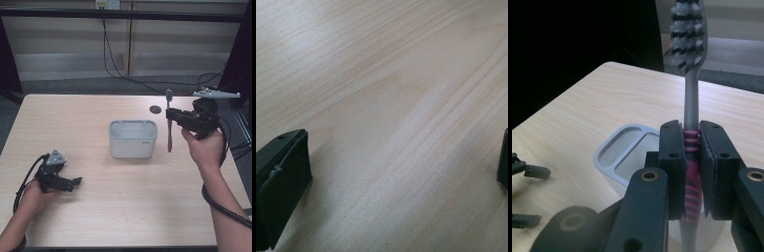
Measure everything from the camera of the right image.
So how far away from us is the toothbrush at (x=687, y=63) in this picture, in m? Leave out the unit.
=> 0.092
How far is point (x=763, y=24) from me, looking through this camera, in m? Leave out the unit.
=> 1.275
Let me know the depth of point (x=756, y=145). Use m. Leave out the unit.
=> 0.353
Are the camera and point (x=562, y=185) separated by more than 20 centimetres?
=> Yes.
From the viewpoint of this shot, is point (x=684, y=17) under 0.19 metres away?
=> Yes.
